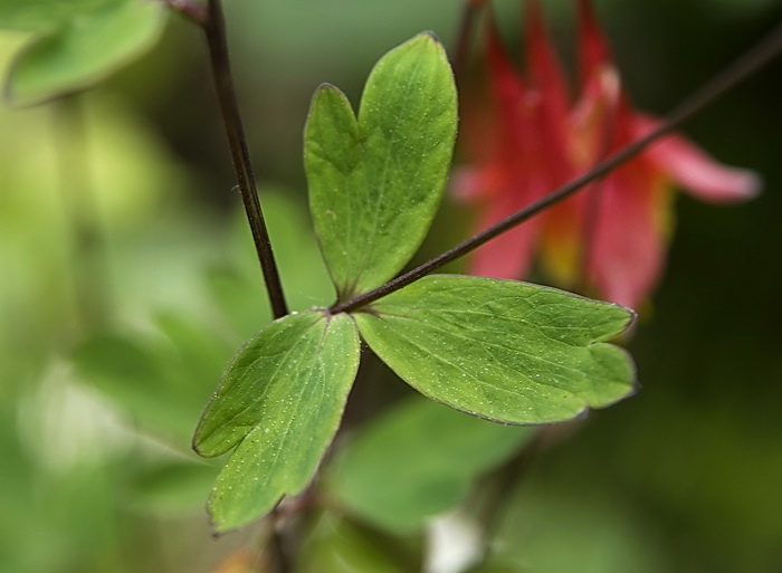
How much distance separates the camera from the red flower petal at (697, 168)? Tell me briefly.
About 16.0 centimetres.

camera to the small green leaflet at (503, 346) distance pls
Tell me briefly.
Maybe 11.4 centimetres.

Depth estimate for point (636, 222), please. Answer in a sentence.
It's roughly 15.8 centimetres from the lens.

